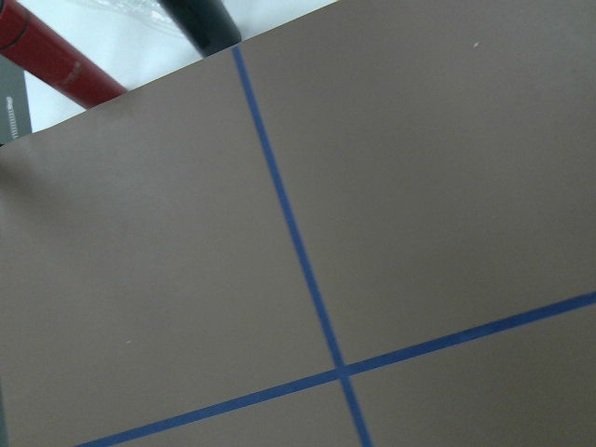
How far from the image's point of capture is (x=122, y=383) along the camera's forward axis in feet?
1.524

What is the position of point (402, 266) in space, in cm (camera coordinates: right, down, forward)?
(10.1, 3.9, 41.9)

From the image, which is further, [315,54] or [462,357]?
[315,54]

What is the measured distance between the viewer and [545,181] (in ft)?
1.324

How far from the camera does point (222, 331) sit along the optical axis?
449mm

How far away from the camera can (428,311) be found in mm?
404

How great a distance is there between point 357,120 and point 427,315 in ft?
0.694

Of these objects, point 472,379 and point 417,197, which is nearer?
point 472,379

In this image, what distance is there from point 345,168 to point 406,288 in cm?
13.8

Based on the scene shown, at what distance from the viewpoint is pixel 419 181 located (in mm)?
432

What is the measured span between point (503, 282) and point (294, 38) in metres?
0.344

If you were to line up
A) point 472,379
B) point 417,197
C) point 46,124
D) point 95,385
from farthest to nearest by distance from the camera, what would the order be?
point 46,124
point 95,385
point 417,197
point 472,379

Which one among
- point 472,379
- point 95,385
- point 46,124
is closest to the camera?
point 472,379

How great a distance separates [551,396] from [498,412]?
0.045 metres

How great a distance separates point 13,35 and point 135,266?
0.268 meters

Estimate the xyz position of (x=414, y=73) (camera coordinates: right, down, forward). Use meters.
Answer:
(0.123, -0.161, 0.456)

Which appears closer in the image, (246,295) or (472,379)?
(472,379)

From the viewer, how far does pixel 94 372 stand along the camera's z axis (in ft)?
1.558

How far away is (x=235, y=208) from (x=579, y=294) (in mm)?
338

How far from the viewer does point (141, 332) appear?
0.471m

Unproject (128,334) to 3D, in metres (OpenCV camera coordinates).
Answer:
(-0.186, 0.119, 0.474)

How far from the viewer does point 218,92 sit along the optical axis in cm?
50.8

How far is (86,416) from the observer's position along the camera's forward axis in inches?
18.40
